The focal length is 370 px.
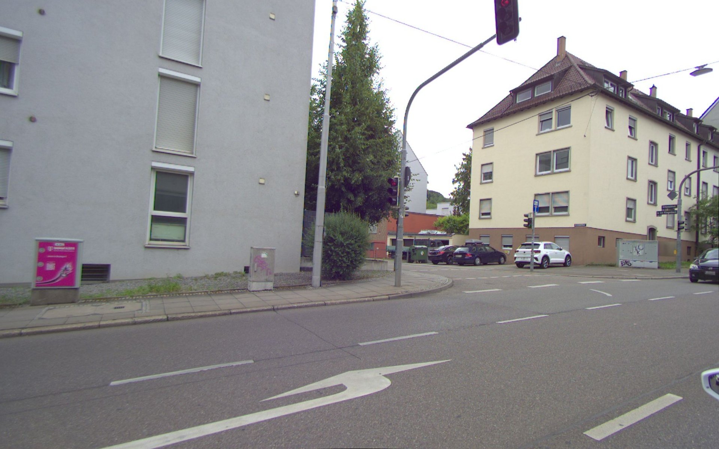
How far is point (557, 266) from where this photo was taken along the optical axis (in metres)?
20.3

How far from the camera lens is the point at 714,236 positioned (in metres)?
30.5

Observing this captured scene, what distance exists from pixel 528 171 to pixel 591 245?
21.6ft

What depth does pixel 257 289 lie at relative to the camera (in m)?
9.48

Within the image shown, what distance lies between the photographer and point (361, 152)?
14742mm

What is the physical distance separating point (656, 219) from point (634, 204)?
364 cm

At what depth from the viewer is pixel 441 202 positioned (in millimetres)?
77296

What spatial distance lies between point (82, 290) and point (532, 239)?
70.6 feet

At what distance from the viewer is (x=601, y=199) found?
977 inches

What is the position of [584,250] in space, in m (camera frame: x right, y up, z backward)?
(14.35, -1.45, -23.79)

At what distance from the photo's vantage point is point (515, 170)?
1119 inches

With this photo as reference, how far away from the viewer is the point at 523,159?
27874mm

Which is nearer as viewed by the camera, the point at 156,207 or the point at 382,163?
the point at 156,207

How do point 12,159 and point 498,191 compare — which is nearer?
point 12,159

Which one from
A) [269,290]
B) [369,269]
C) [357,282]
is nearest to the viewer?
[269,290]

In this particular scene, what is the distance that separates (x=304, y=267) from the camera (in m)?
13.5

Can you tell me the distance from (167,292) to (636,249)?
25.2 metres

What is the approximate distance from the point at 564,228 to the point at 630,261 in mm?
4099

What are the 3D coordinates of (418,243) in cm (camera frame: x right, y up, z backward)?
(481, -128, -3126)

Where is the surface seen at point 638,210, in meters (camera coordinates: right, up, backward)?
(20.55, 1.21, -27.46)

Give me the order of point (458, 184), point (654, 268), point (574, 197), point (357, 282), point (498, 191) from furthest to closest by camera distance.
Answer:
point (458, 184) → point (498, 191) → point (574, 197) → point (654, 268) → point (357, 282)

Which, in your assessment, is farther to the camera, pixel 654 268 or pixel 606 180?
pixel 606 180

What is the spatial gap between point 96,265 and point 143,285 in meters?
2.36
